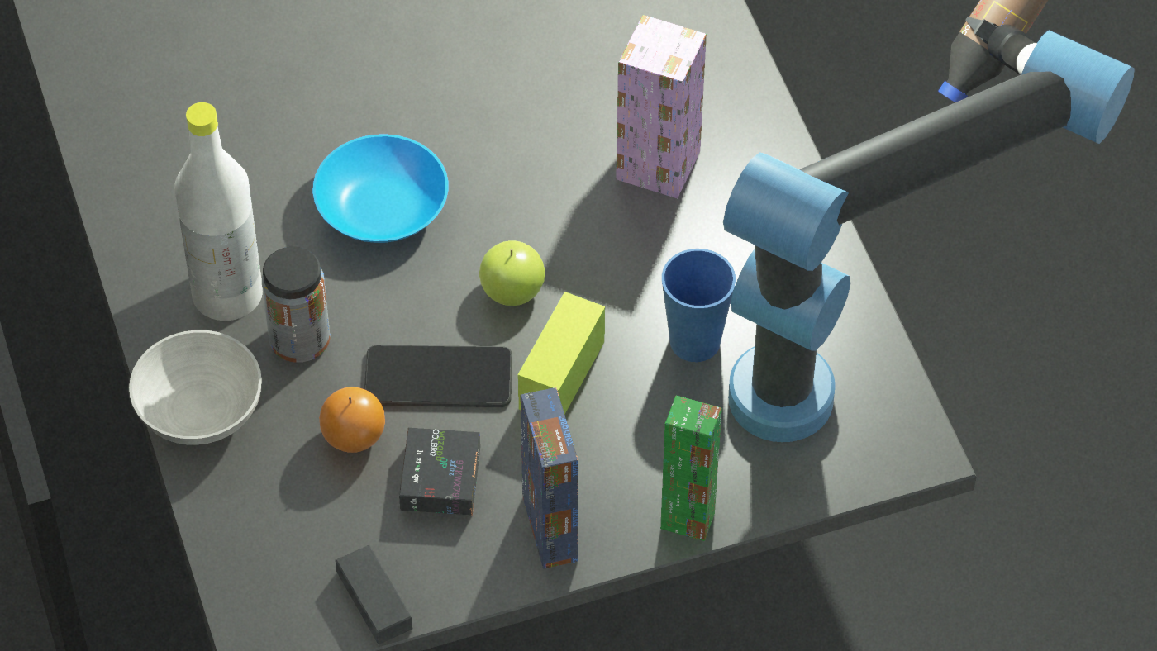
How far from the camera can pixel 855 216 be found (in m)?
3.094

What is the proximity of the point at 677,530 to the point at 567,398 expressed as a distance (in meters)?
0.190

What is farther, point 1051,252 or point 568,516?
point 1051,252

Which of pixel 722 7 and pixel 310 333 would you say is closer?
pixel 310 333

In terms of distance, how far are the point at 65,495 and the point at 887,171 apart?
146.6 cm

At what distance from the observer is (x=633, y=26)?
3.681 m

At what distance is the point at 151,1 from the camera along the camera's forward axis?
3701mm

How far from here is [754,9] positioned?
462.1cm

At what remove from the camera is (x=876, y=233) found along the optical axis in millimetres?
4387

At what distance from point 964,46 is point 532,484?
27.81 inches

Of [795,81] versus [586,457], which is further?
[795,81]

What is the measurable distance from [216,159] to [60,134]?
39.4 centimetres

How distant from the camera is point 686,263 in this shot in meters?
3.364

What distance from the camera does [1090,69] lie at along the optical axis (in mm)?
3176

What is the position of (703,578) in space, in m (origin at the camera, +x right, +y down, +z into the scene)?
(0.158, 0.319, 4.069)

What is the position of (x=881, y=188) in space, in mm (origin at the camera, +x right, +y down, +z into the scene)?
(290, -131, 3087)

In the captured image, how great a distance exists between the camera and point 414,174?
354.0 centimetres
